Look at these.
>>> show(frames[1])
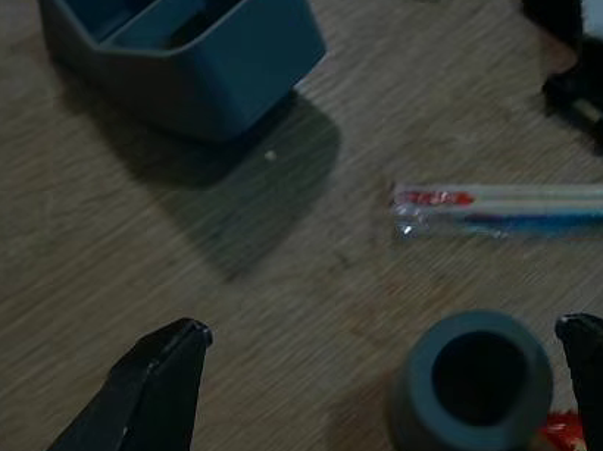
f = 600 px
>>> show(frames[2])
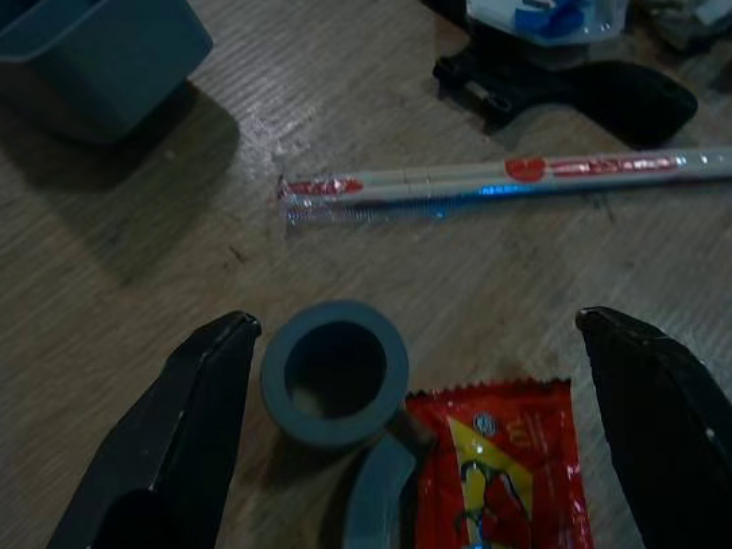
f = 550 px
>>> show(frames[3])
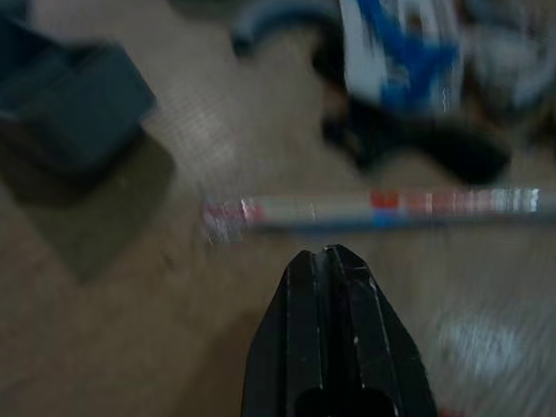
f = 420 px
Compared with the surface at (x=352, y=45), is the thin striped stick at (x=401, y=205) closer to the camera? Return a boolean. True
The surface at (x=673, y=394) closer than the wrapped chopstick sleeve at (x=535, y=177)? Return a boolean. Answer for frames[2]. True
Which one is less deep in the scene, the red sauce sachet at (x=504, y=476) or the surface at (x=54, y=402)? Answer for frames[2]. Between the red sauce sachet at (x=504, y=476) and the surface at (x=54, y=402), the one that comes first in depth is the red sauce sachet at (x=504, y=476).
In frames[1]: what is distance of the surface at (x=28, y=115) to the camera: The camera's distance to the surface at (x=28, y=115) comes out to 21.8 centimeters.
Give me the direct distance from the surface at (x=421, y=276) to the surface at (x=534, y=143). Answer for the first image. Between the surface at (x=421, y=276) and the surface at (x=534, y=143), the distance is 6.1 centimeters.
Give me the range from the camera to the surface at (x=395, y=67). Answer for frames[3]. From where the picture was taken, the surface at (x=395, y=67) is about 18.5 centimeters away.
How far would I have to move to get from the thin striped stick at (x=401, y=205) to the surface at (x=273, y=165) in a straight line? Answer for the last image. The thin striped stick at (x=401, y=205) and the surface at (x=273, y=165) are 5.6 centimeters apart.
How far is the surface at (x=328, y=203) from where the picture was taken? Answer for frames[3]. Looking through the camera, the surface at (x=328, y=203) is about 16.5 centimeters away.
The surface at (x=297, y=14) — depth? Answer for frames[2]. The surface at (x=297, y=14) has a depth from the camera of 20.2 centimeters.
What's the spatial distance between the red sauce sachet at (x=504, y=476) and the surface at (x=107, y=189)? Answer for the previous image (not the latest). The distance separating the red sauce sachet at (x=504, y=476) and the surface at (x=107, y=189) is roughly 14.1 centimeters.
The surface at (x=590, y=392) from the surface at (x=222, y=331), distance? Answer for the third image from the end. distance from the surface at (x=590, y=392) to the surface at (x=222, y=331) is roughly 10.0 centimeters
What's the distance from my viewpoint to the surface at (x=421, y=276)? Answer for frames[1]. The estimated depth of the surface at (x=421, y=276) from the camera is 16.8 centimeters.
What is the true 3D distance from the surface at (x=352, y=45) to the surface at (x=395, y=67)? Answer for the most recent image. The surface at (x=395, y=67) lies at a distance from the surface at (x=352, y=45) of about 2.3 centimeters.
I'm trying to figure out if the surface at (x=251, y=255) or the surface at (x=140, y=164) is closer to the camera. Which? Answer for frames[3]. Out of the surface at (x=251, y=255) and the surface at (x=140, y=164), closest to the camera is the surface at (x=251, y=255).
